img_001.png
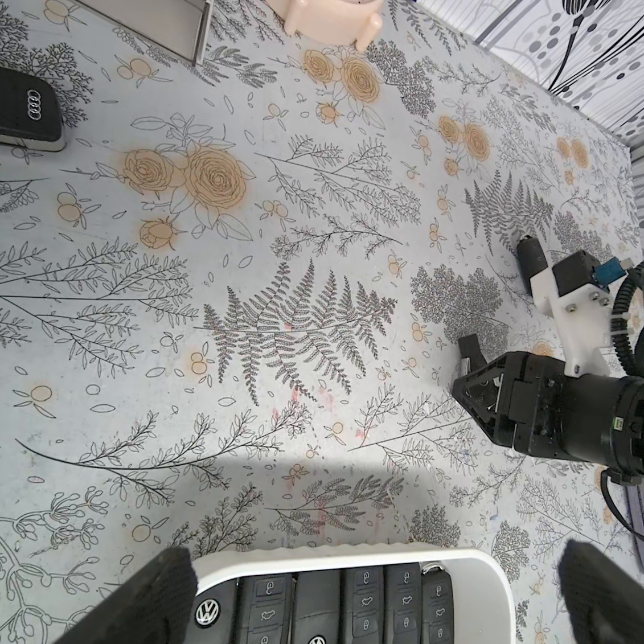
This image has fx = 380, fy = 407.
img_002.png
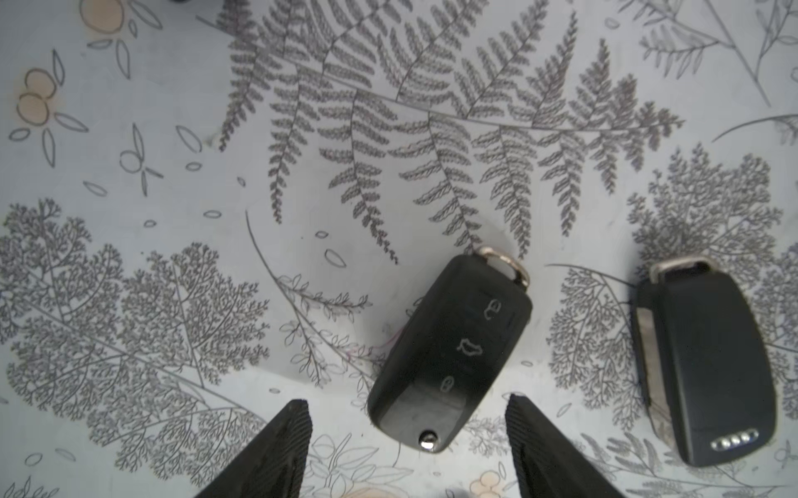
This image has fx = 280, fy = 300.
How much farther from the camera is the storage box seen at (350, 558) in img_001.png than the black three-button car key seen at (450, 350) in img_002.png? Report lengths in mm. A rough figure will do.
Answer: 128
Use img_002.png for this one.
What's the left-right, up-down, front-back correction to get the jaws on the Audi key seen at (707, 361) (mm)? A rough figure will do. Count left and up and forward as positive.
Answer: -98, +17, +3
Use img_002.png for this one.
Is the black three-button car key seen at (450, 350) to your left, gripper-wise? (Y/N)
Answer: N
